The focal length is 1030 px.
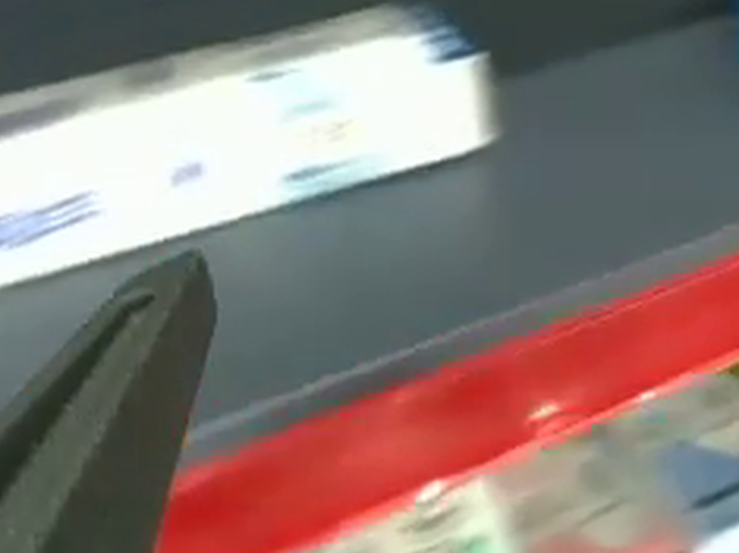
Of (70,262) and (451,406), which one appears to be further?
(70,262)

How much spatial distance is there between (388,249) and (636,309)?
9.5 cm

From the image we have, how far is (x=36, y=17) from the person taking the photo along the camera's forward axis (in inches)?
21.97

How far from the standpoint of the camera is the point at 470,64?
15.69 inches

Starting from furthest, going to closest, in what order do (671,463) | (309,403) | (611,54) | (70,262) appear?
1. (671,463)
2. (611,54)
3. (70,262)
4. (309,403)

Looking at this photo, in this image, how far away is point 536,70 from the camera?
0.482 metres

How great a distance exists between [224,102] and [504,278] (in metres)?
0.121

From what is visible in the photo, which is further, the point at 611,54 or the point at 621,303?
the point at 611,54

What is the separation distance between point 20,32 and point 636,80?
0.309 metres

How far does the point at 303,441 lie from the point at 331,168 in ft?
0.403

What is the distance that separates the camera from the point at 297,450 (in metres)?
0.330

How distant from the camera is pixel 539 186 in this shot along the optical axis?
0.403m

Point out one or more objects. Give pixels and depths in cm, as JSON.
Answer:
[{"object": "white box", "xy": [149, 155], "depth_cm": 39.1}]

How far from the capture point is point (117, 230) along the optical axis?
0.401 meters

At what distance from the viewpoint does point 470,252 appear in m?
0.376

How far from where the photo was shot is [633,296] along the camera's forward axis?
0.351 meters

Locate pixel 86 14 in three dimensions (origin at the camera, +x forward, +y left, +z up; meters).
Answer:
(0.564, 0.140, 0.132)

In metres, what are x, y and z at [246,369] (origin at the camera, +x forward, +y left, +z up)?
(0.345, 0.038, -0.030)
